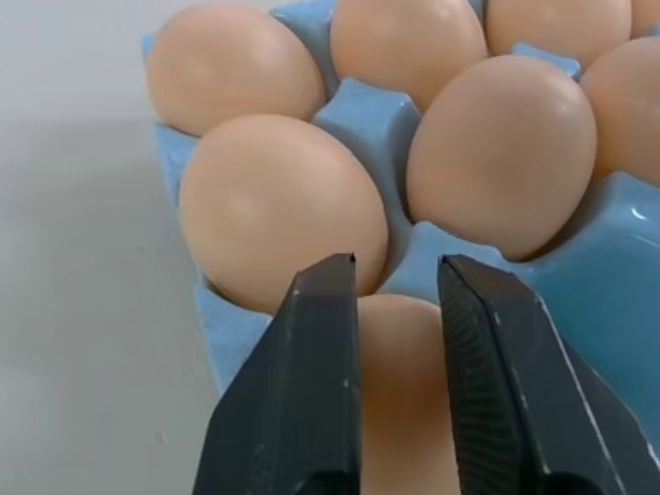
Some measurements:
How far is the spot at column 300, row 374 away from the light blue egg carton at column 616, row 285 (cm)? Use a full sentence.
The light blue egg carton at column 616, row 285 lies at a distance from the spot at column 300, row 374 of about 9 cm.
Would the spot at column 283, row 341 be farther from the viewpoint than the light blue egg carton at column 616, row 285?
no
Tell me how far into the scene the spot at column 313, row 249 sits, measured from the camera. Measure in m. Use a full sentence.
The spot at column 313, row 249 is at a depth of 0.12 m.
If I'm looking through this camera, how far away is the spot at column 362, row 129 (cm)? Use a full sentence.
The spot at column 362, row 129 appears at a camera distance of 15 cm.
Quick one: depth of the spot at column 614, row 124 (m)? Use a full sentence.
Along the camera's viewing axis, the spot at column 614, row 124 is 0.14 m out.
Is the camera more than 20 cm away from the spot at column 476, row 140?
no
